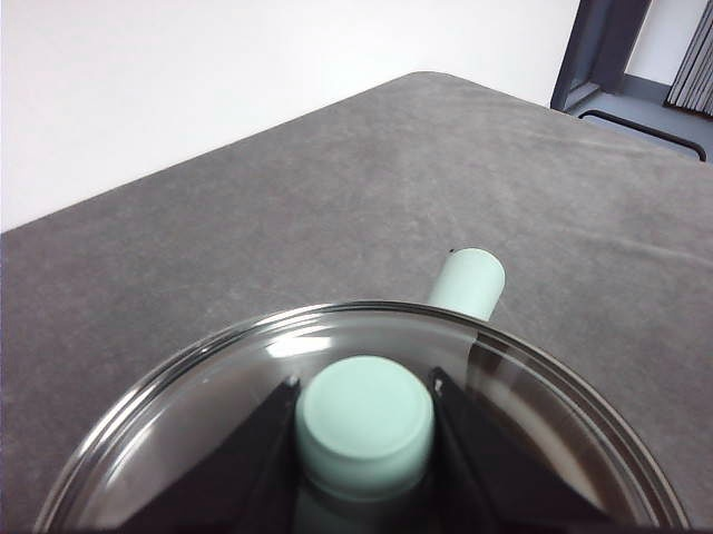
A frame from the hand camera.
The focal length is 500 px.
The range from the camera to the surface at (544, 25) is 1.09 m.
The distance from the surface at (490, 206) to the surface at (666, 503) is 0.41 m.
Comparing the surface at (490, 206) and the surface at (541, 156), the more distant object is the surface at (541, 156).
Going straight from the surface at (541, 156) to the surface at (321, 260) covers 0.33 m.
